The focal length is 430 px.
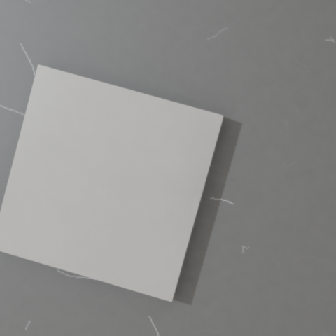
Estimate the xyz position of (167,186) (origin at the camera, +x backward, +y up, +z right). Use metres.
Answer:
(-0.227, -0.009, 0.000)

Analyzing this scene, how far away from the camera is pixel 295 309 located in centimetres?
22.6

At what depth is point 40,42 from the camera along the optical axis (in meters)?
0.244

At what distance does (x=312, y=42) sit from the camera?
0.221 m

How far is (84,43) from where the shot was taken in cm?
24.0

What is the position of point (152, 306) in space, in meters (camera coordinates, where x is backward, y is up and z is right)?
(-0.239, -0.076, -0.008)

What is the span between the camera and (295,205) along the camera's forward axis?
225 millimetres

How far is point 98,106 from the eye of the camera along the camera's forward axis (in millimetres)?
232

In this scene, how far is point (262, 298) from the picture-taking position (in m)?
0.229

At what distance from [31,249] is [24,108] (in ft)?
0.252

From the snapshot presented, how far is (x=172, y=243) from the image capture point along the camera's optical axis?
228 mm

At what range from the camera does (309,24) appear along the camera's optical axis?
0.221 meters

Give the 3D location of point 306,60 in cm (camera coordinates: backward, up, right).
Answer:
(-22.1, 5.7, 7.3)
